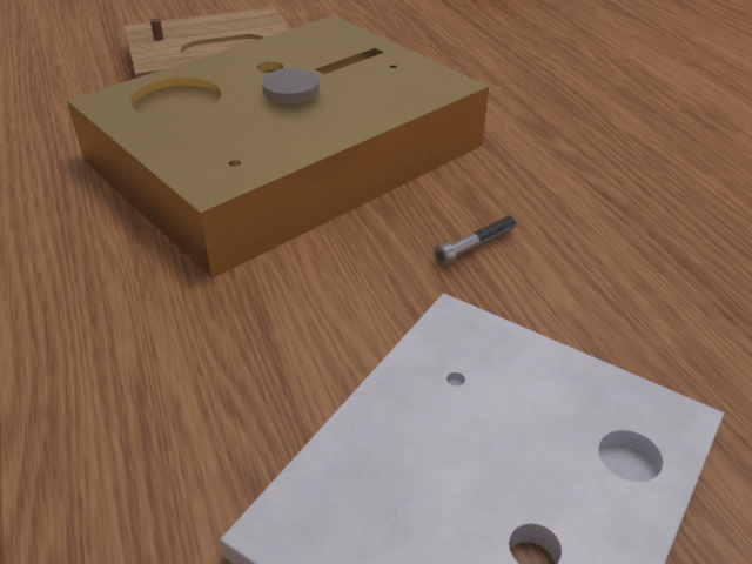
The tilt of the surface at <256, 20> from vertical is 90°.
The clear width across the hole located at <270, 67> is 1.7 cm.
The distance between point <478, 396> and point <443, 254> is 9.9 cm.
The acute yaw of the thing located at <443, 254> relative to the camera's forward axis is 53°.
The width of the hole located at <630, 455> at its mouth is 2.4 cm.
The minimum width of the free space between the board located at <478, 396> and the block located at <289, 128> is 9.5 cm.
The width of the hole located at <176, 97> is 5.3 cm.
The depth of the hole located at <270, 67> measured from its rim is 0.5 cm.
